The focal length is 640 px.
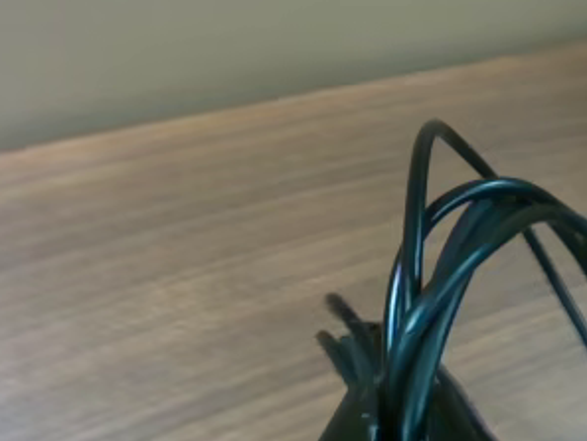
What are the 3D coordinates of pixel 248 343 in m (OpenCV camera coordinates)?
(-0.026, 0.076, 0.413)

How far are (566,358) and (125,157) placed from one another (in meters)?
0.34

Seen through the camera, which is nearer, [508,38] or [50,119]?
[50,119]

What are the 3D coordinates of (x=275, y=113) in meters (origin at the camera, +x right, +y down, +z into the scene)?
(-0.013, -0.086, 0.522)

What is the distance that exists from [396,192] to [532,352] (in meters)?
0.15

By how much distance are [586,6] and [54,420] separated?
1.801 ft

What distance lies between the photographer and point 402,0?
0.50 metres

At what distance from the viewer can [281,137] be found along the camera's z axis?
19.99 inches

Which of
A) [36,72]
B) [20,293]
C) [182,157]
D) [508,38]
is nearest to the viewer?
[20,293]

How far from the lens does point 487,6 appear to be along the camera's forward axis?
53.3 centimetres

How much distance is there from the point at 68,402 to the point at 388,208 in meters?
0.24

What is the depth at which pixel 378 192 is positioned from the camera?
1.574ft

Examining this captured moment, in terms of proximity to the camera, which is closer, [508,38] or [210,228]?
[210,228]

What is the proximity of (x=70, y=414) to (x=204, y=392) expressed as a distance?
0.239 ft

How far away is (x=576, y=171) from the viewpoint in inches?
19.57

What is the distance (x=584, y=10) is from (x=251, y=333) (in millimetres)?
438

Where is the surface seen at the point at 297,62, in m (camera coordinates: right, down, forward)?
(0.004, -0.129, 0.525)

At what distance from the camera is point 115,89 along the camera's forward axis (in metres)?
0.49

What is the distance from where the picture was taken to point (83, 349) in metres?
0.41

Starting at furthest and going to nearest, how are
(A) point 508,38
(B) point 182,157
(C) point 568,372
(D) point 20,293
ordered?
(A) point 508,38 → (B) point 182,157 → (D) point 20,293 → (C) point 568,372

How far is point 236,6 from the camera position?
462mm

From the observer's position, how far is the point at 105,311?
426 mm

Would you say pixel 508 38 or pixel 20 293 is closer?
pixel 20 293
